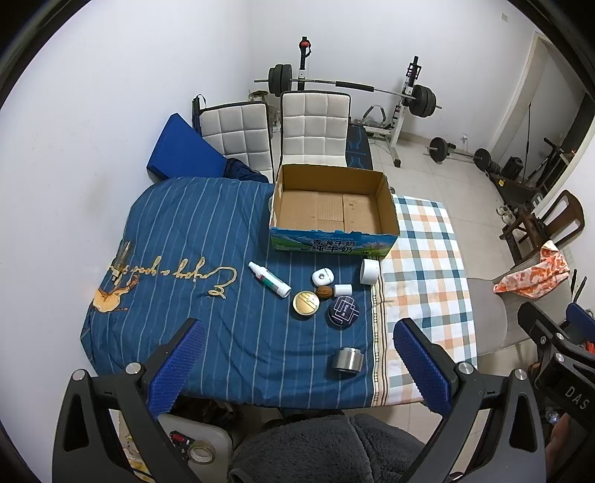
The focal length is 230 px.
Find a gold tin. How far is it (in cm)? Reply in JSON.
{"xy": [306, 302], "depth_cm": 51.9}
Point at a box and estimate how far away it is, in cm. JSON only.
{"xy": [325, 208], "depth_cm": 68.7}
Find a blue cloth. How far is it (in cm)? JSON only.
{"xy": [265, 354], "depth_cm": 47.9}
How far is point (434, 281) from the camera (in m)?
0.573
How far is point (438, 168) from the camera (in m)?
1.985
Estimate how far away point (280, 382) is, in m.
0.442
